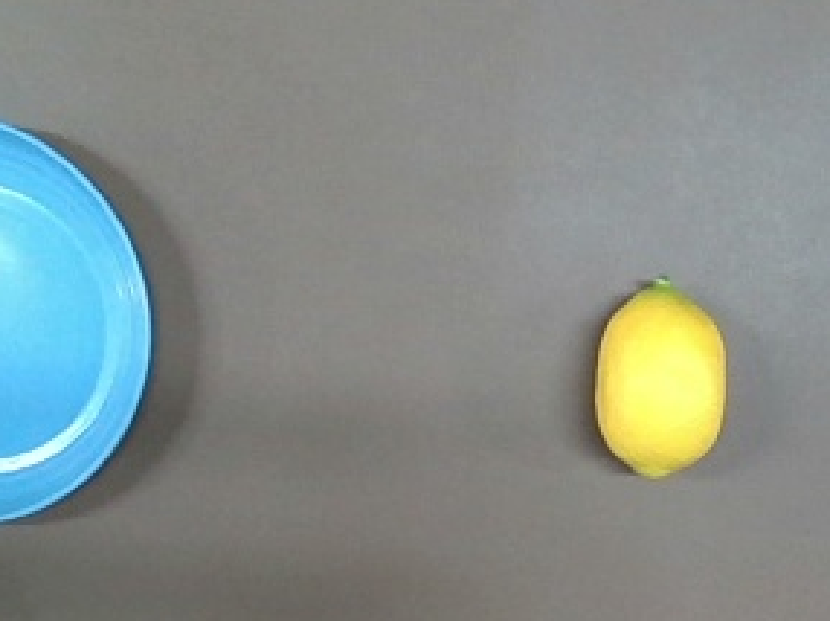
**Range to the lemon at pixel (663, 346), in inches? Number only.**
19.5

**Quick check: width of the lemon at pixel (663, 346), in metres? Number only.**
0.057

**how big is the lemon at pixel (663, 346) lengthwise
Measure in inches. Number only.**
3.6

